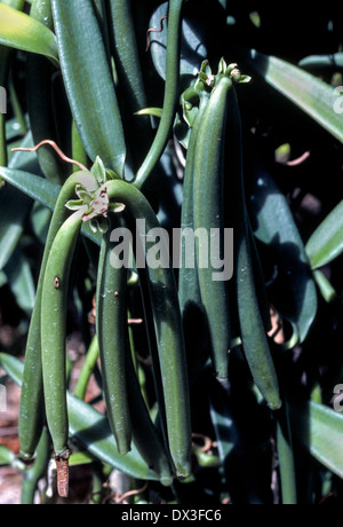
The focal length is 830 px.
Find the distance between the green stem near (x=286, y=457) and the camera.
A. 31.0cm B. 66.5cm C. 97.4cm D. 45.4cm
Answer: D
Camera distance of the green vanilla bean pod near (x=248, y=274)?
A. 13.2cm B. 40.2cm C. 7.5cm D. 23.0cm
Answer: B
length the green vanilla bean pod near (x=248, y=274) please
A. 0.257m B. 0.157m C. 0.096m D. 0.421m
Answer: B
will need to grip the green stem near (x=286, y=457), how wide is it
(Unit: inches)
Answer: 0.3in
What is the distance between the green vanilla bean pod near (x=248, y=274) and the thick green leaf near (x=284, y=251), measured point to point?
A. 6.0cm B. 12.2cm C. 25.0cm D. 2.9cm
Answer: A
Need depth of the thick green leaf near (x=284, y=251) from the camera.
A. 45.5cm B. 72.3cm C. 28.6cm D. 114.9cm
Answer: A
